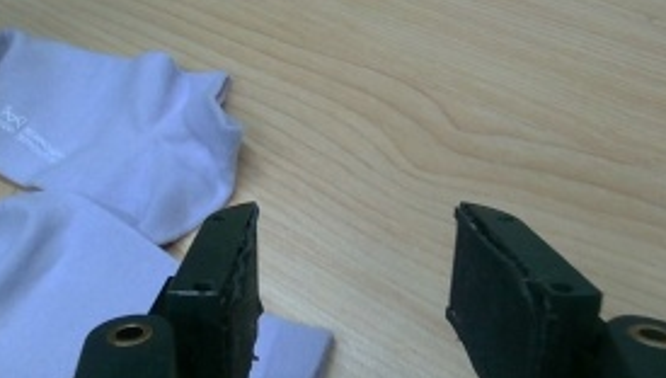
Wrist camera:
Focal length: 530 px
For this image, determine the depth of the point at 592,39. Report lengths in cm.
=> 22.8 cm
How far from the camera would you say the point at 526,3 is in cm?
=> 24.9 cm
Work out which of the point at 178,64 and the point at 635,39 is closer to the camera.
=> the point at 635,39
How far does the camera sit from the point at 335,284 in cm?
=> 17.3 cm
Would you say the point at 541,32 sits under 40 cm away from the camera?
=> yes
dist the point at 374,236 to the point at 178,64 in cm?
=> 14.1 cm
